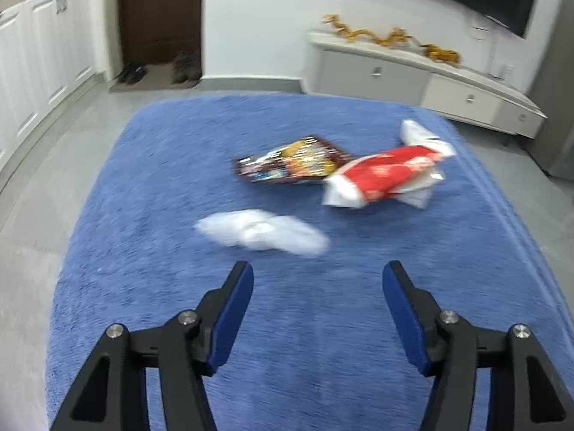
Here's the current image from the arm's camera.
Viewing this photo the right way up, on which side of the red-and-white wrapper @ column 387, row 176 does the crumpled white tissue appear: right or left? left
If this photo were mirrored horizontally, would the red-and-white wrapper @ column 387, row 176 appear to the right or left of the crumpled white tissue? left
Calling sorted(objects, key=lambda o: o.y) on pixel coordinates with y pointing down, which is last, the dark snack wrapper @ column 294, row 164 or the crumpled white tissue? the crumpled white tissue
